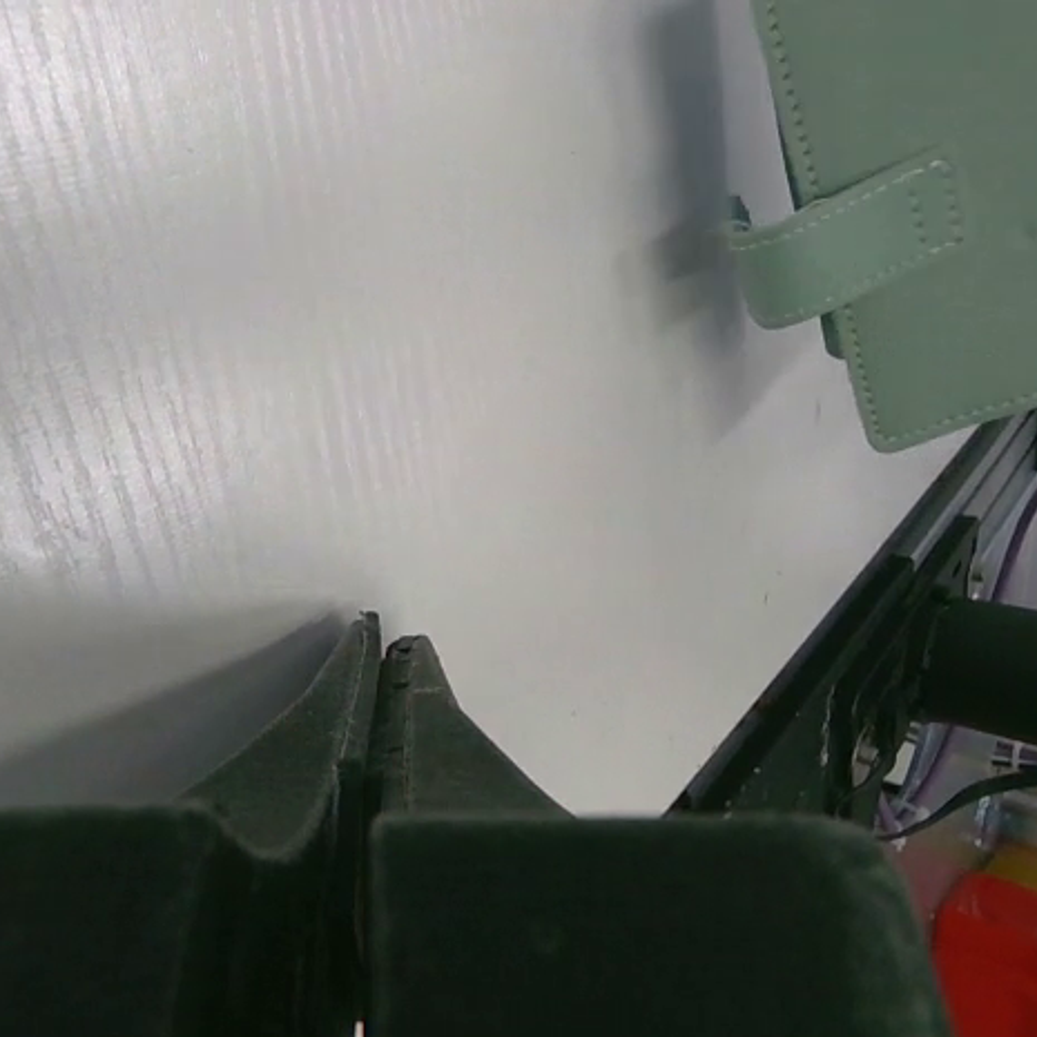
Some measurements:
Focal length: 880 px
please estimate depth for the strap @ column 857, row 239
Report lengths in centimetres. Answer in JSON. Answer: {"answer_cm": 17.2}
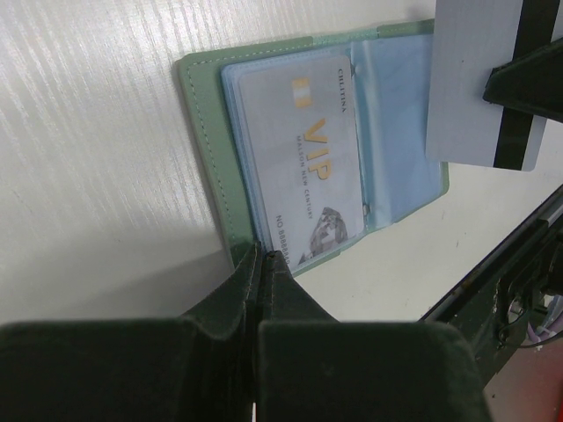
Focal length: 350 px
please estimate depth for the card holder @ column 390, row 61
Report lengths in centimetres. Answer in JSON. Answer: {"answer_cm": 16.6}
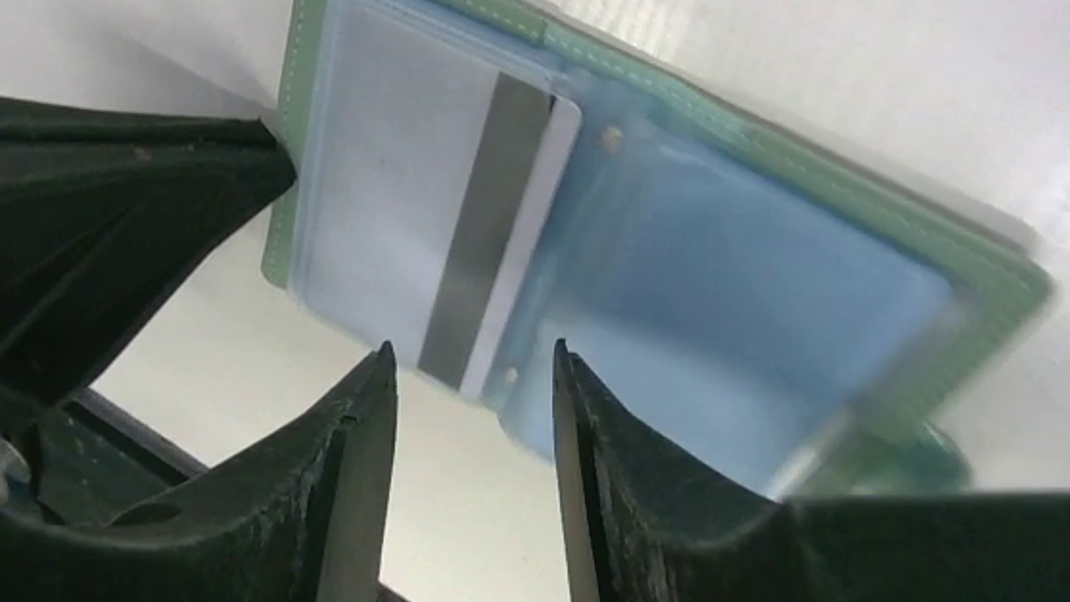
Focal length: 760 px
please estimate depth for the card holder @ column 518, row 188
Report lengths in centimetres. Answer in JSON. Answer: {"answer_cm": 16.7}
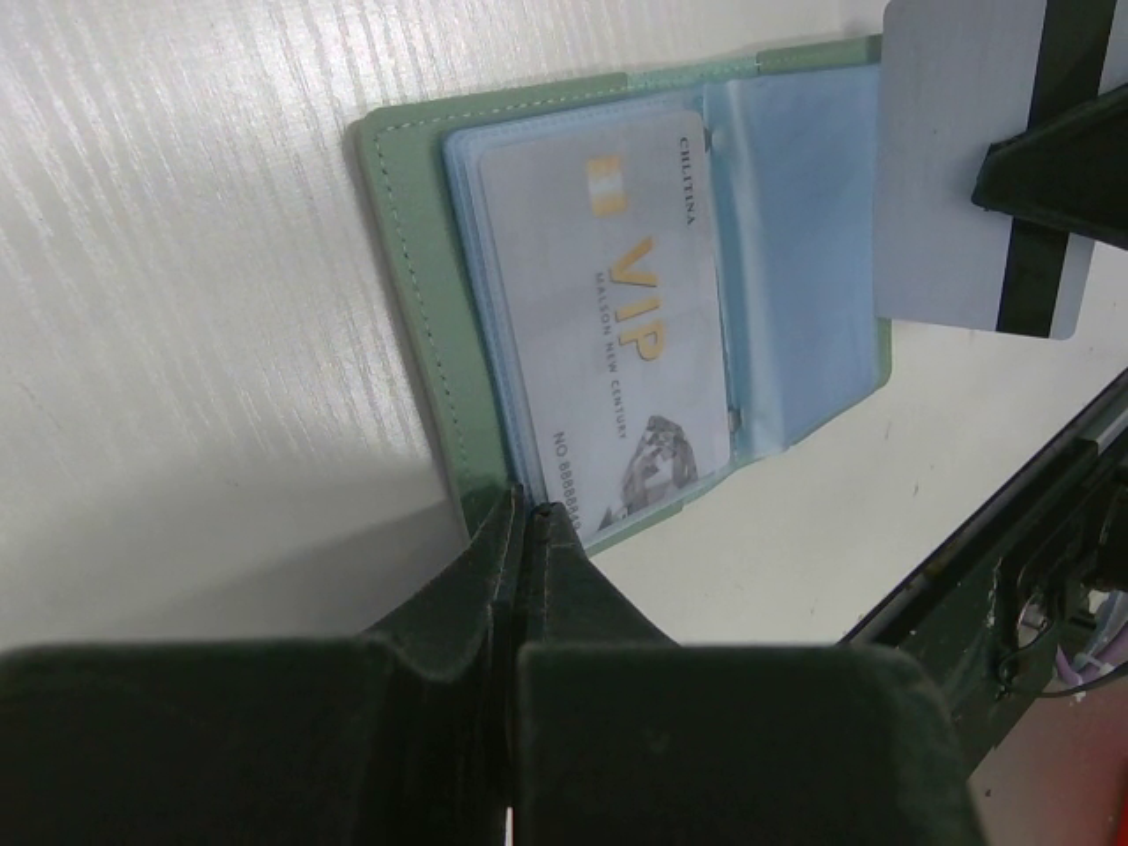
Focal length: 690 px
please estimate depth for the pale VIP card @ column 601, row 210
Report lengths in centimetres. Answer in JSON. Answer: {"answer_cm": 13.9}
